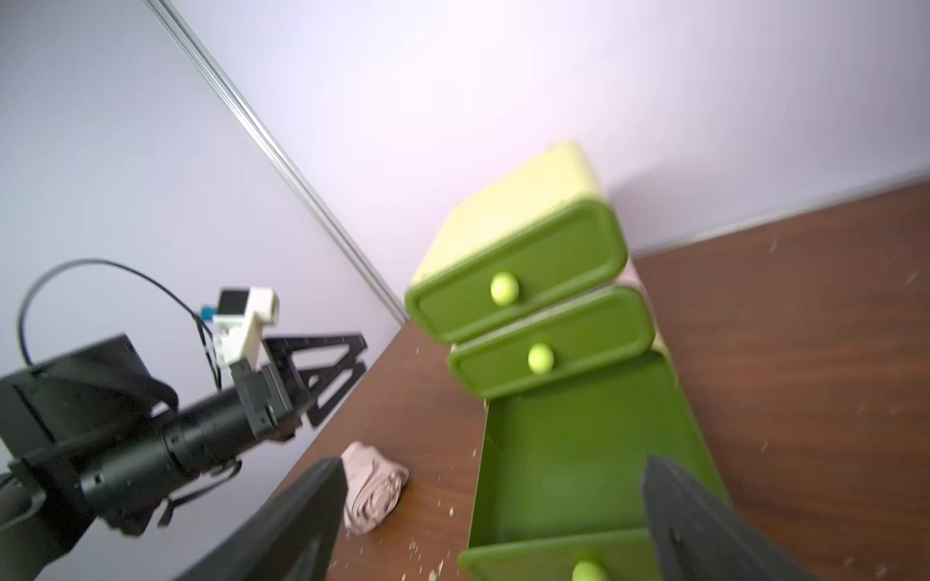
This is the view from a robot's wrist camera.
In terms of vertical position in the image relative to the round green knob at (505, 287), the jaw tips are further down.
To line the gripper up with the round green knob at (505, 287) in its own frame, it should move 26 mm to the right and 29 mm down.
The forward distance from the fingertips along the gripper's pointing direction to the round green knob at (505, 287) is 179 mm.
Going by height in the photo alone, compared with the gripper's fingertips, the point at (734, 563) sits lower.
